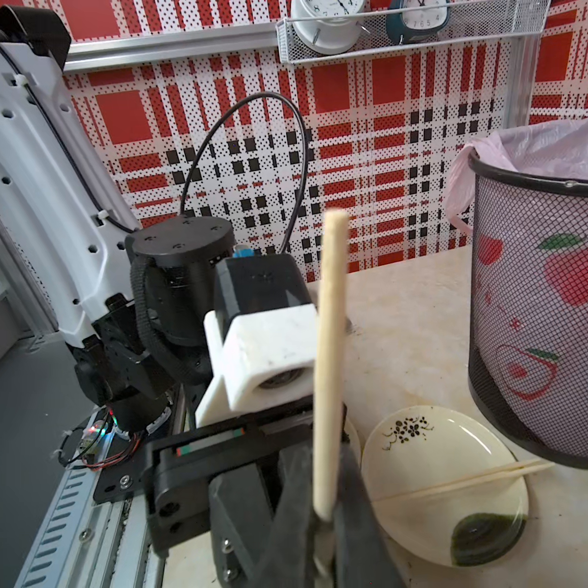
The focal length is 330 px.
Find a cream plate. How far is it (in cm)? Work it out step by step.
Location: (432, 458)
Opposite edges: (411, 553), (477, 421)
Apparent span = sqrt((477 - 411)^2 + (553 - 421)^2) = 148 px
True span ≈ 15.0 cm
Distance = focal length * true span / apparent span = 330 * 15.0 / 148 = 33.4 cm
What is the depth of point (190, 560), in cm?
30.4
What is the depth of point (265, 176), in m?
0.655
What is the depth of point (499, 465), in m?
0.332
